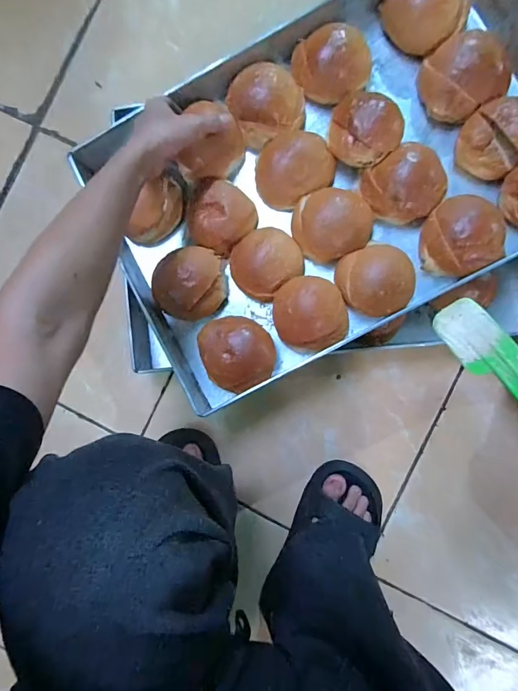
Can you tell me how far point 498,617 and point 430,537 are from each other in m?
0.152

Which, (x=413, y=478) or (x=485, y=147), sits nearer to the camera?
(x=485, y=147)

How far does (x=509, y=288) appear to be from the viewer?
57.7 centimetres

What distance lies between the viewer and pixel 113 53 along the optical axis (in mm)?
642

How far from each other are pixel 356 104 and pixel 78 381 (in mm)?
586

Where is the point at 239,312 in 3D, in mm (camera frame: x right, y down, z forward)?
(-28, -49, 551)

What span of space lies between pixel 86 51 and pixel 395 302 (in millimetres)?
669

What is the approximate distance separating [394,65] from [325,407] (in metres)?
0.507

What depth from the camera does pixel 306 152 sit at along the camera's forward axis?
1.664 feet

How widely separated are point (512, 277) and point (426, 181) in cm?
21.9

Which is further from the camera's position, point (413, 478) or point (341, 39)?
point (413, 478)

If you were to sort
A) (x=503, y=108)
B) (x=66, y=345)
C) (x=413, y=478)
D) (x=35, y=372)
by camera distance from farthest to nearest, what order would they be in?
1. (x=413, y=478)
2. (x=503, y=108)
3. (x=66, y=345)
4. (x=35, y=372)

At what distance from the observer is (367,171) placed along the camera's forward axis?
1.687 ft

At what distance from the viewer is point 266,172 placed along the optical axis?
52.0 centimetres

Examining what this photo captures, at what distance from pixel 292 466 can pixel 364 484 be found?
0.367 feet

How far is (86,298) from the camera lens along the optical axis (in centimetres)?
32.1

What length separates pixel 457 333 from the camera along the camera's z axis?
348 millimetres

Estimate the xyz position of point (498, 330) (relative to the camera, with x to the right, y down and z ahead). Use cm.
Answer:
(21.6, -1.3, 34.0)

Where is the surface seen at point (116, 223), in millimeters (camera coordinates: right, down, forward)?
(-139, -119, 369)

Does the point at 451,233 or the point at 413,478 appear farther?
the point at 413,478

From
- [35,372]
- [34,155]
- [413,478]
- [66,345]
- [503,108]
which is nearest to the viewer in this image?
[35,372]

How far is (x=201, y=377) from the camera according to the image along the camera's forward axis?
21.61 inches

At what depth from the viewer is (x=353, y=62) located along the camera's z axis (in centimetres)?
50.0
